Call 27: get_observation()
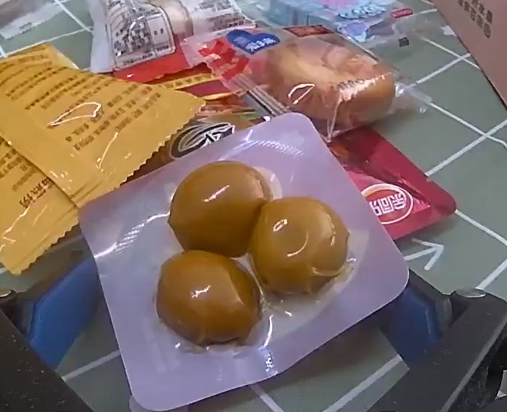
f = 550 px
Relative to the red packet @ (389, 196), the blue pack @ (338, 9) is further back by 3.8 inches.
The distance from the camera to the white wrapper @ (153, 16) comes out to 9.0 inches.
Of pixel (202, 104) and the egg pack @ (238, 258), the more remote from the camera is pixel (202, 104).
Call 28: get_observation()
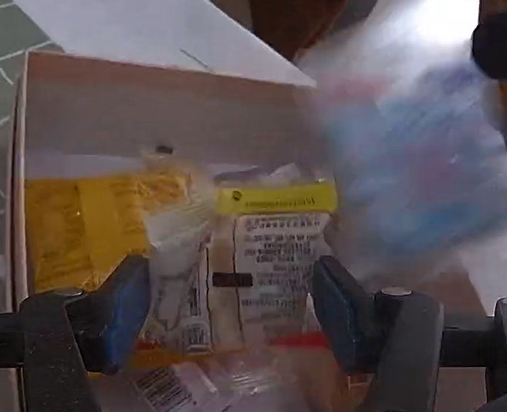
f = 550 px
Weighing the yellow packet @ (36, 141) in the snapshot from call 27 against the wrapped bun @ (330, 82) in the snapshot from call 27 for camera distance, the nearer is the yellow packet.
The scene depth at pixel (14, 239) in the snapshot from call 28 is 6.9 inches.
